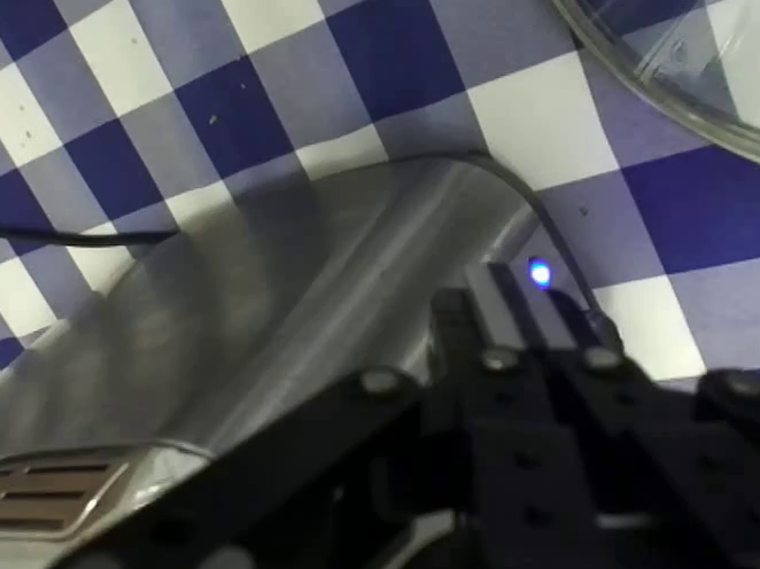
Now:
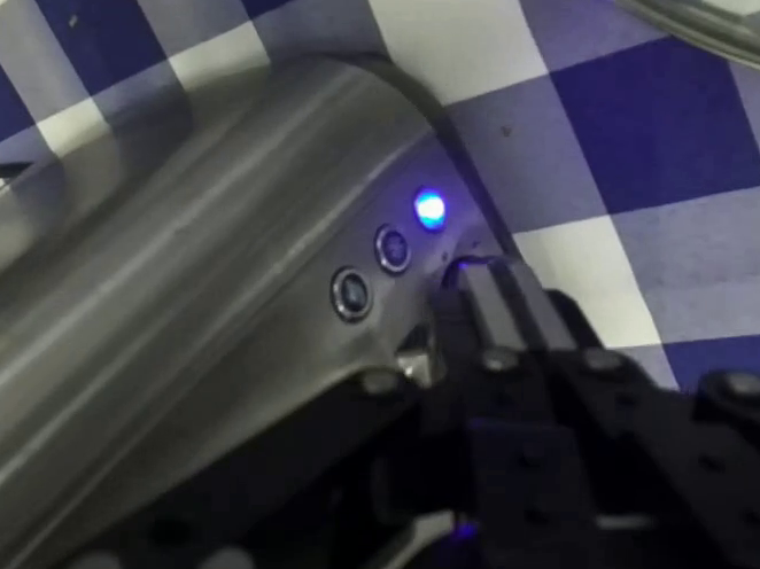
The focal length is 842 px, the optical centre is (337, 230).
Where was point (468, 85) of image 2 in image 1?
[554, 176]
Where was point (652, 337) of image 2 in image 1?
[699, 369]
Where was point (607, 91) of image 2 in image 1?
[667, 182]
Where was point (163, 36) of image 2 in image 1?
[293, 133]
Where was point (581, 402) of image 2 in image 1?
on the gripper
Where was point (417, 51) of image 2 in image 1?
[512, 149]
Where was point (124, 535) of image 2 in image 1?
on the gripper
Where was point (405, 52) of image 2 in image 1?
[503, 150]
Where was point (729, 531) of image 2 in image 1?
on the gripper
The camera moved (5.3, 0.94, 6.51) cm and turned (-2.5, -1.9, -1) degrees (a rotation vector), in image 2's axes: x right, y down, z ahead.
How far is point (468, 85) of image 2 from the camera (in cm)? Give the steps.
Same point in image 1: (554, 176)
Lens distortion: small
Without the rotation = (554, 176) rotated by (2.5, 1.9, 1) degrees = (586, 142)
Shift in x = 586 − 468 = 118 px
Pixels from centre = 586 − 337 = 249 px
Depth = (focal length × move right − pixels from centre × move ahead) / shift = (842 × 5.3 − 249 × 6.51) / 118 = (4462.6 − 1620.99) / 118 = 2841.61 / 118 = 24.1 cm
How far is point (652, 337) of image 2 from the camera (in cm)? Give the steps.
Same point in image 1: (699, 369)
Lens distortion: small
Without the rotation = (699, 369) rotated by (2.5, 1.9, 1) degrees = (728, 340)
Shift in x = 728 − 652 = 76 px
Pixels from centre = 728 − 337 = 391 px
Depth = (focal length × move right − pixels from centre × move ahead) / shift = (842 × 5.3 − 391 × 6.51) / 76 = (4462.6 − 2545.41) / 76 = 1917.19 / 76 = 25.2 cm
